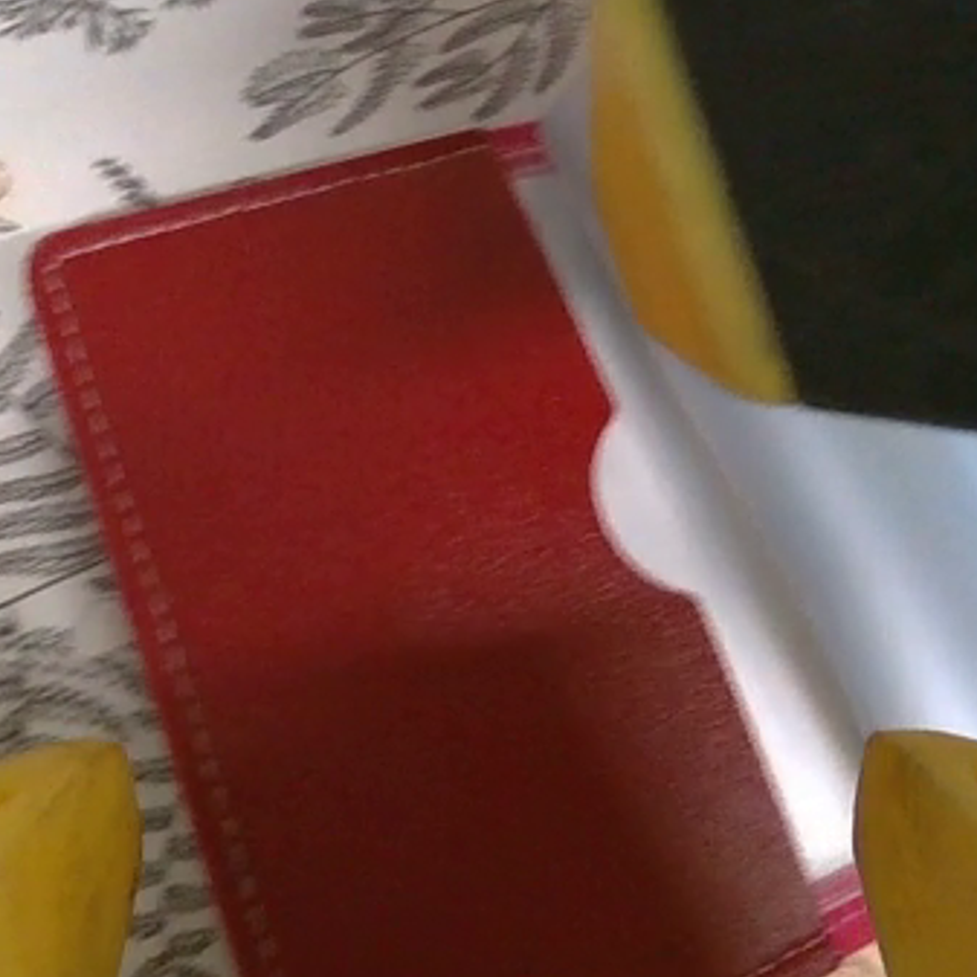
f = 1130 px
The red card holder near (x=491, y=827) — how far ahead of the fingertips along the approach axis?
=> I'd say 1.8 centimetres.
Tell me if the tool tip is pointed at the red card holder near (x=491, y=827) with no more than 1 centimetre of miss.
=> No.
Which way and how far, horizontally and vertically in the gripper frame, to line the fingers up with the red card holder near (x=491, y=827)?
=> It's 0.1 centimetres to the left and 2.5 centimetres down in the gripper's frame.
